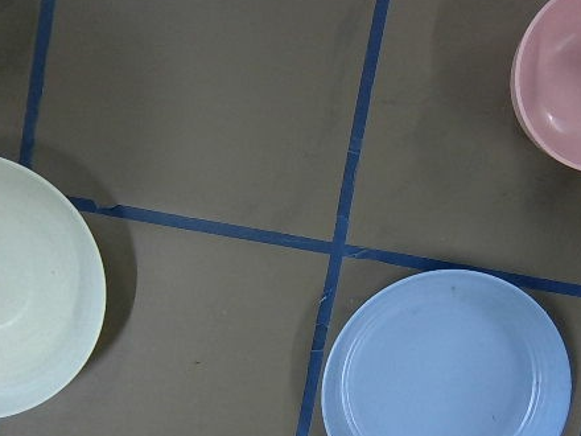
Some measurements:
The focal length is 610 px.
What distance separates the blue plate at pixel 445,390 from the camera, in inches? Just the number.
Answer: 19.6
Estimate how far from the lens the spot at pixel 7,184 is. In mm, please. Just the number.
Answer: 465
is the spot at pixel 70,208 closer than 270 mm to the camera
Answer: No
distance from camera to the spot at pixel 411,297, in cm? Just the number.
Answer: 48.6
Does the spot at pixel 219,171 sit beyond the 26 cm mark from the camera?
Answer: Yes
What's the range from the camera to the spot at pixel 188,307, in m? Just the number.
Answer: 0.493
